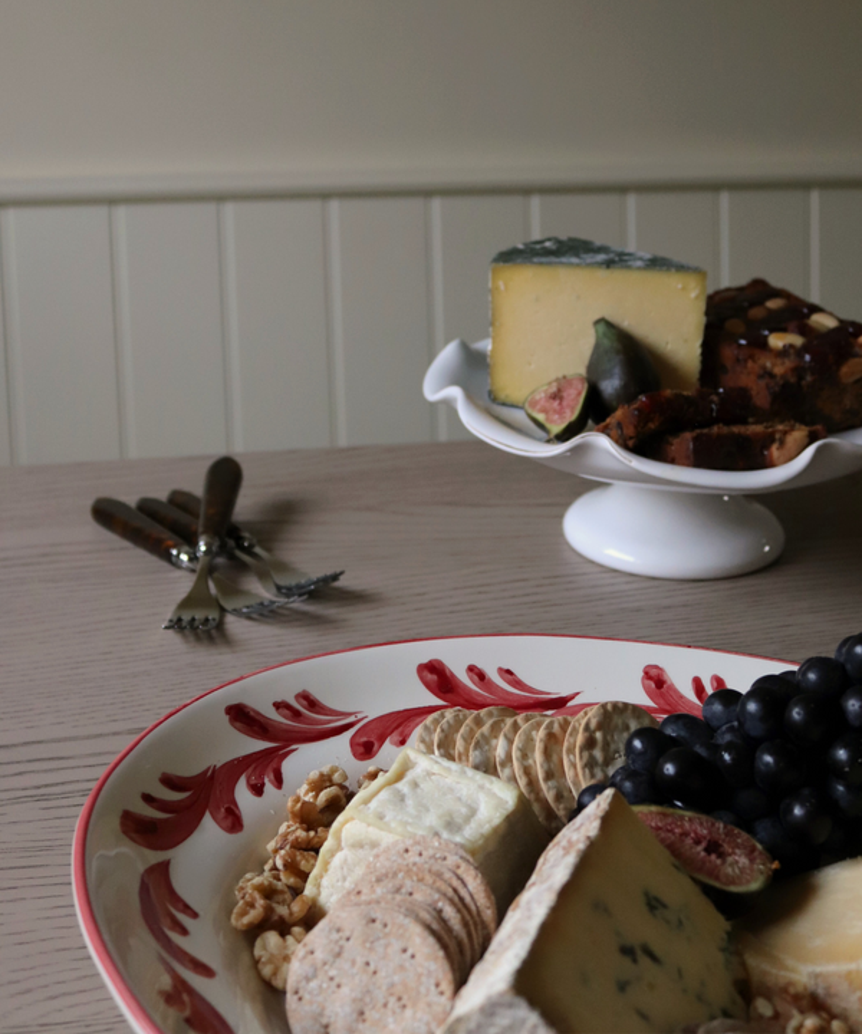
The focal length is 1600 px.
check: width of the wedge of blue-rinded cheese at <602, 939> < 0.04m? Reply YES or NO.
NO
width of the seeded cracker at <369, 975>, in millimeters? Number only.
57
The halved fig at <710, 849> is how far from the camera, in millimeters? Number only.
602
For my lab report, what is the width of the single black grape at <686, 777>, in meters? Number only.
0.021
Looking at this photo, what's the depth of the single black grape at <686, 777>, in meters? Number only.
0.635
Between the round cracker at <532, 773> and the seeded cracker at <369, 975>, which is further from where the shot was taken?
round cracker
